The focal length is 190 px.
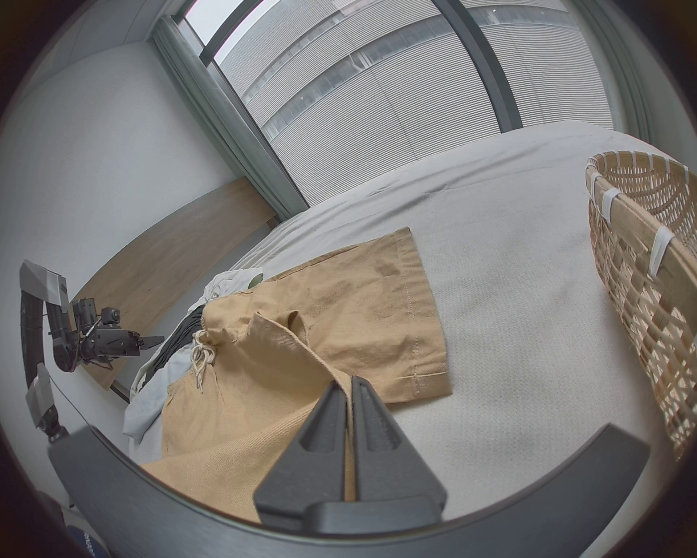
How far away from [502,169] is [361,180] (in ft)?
3.135

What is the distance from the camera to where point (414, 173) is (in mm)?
558

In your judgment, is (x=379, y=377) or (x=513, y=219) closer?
(x=379, y=377)

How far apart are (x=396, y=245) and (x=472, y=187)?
19.6 cm

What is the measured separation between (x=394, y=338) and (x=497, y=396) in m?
0.077

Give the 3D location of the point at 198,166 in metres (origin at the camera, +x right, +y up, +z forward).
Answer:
(-1.009, 0.763, 0.933)

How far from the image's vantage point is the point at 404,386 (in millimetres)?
104

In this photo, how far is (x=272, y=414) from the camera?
133 mm

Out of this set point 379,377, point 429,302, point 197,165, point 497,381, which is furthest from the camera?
point 197,165

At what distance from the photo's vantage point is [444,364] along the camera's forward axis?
100 millimetres

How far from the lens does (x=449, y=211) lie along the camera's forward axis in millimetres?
254

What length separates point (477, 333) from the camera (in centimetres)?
10.9

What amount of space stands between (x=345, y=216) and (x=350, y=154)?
0.784 meters

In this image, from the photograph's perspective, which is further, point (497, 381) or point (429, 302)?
point (429, 302)

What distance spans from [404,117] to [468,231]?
1.029 meters

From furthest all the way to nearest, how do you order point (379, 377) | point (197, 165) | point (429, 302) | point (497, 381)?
point (197, 165) > point (429, 302) > point (379, 377) > point (497, 381)

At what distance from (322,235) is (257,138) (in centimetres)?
113.4

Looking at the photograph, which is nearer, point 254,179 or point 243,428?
point 243,428

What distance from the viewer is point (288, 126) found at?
3.339 feet

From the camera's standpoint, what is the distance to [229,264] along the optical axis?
1043 millimetres

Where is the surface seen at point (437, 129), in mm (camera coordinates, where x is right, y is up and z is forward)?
(482, 808, 778)

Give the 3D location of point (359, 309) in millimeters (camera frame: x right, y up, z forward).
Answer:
(11, -29, 184)

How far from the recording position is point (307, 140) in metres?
1.046
